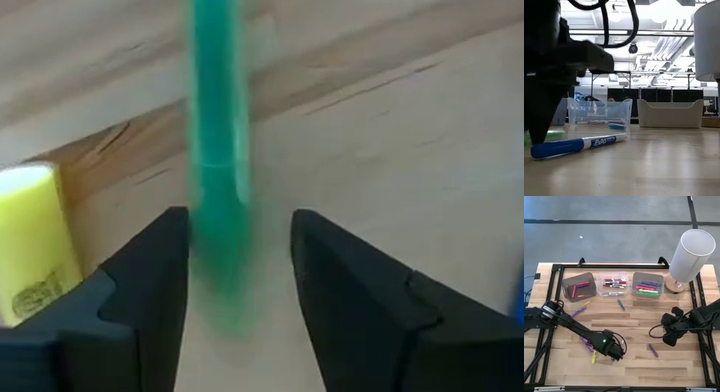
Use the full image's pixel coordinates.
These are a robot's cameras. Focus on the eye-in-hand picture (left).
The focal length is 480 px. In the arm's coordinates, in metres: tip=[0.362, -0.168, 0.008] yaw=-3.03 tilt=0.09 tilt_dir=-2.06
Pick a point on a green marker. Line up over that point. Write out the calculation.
Green marker: at (213, 133)
Spot straight below the gripper: (247, 229)
Gap right in the image ≈ -0.007 m
Gap up in the image ≈ 0.024 m
Image right, in the arm's axes = (cos(yaw), sin(yaw)) = (cos(-3.03), sin(-3.03)) = (-0.994, -0.111)
Image up, in the arm's axes = (-sin(yaw), cos(yaw)) = (0.111, -0.994)
Move = gap right * image right + gap up * image up = -0.007 * (-0.994, -0.111) + 0.024 * (0.111, -0.994) = (0.010, -0.023) m
Goal = tip + move = (0.362, -0.168) + (0.010, -0.023) = (0.372, -0.191) m
Distance to move = sqrt(0.010^2 + (-0.023)^2) = 0.025 m
Lined up already (within 0.02 m)? 0.025 >= 0.02, so no
